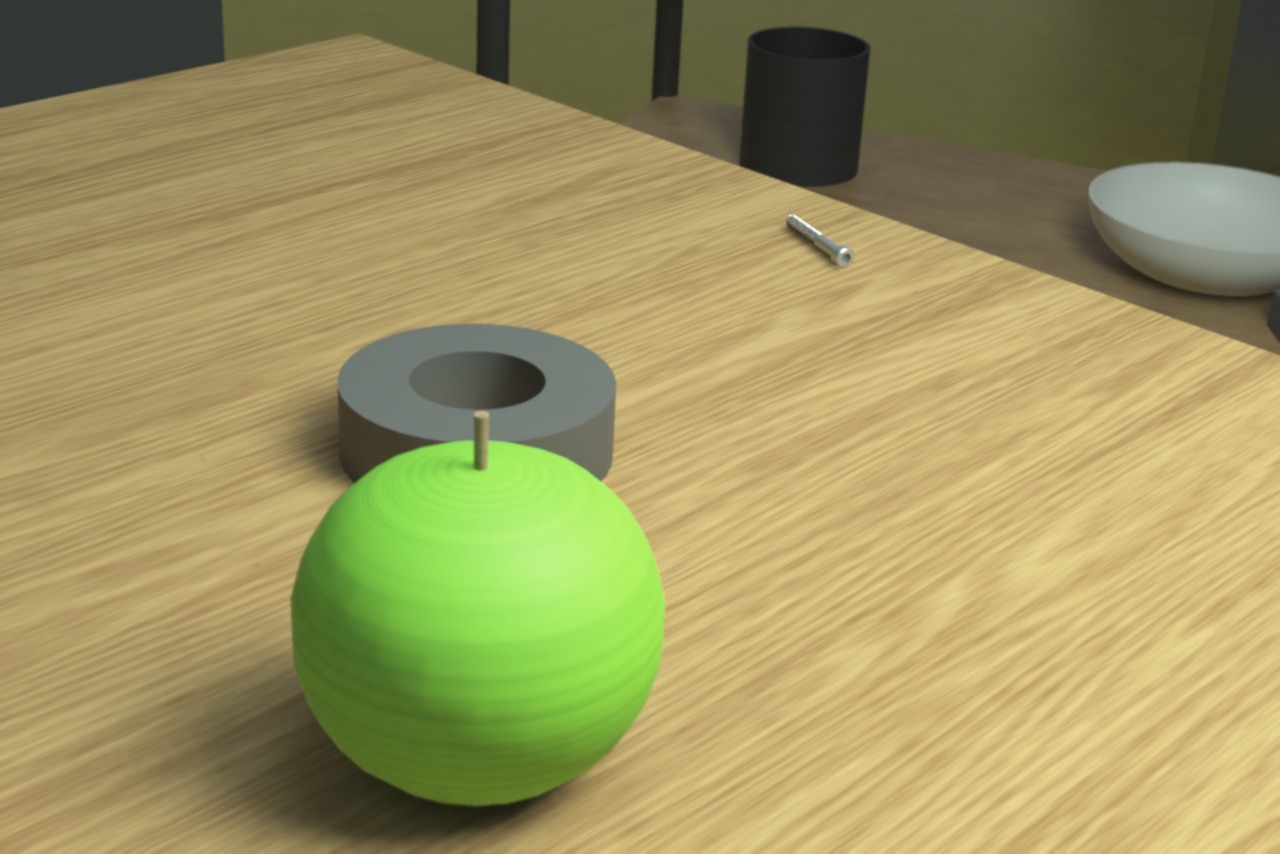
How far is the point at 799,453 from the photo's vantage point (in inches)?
18.94

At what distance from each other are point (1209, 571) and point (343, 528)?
206mm

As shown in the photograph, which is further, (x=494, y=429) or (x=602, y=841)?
(x=494, y=429)

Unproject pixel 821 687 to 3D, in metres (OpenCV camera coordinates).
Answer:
(0.036, 0.051, 0.391)

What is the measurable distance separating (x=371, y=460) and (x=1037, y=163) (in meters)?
1.109

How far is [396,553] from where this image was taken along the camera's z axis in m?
0.324

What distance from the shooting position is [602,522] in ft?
1.102

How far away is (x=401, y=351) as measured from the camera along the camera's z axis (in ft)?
1.566

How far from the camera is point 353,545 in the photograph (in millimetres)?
329

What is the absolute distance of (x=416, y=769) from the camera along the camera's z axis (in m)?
0.329

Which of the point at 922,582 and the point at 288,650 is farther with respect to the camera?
the point at 922,582

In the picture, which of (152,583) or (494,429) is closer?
(152,583)

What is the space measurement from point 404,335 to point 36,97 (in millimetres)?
402

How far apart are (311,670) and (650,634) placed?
0.057 m

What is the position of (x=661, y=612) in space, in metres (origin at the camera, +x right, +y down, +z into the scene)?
(0.004, 0.032, 0.346)

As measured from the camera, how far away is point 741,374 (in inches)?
20.47

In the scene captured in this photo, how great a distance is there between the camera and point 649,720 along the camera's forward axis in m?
0.379
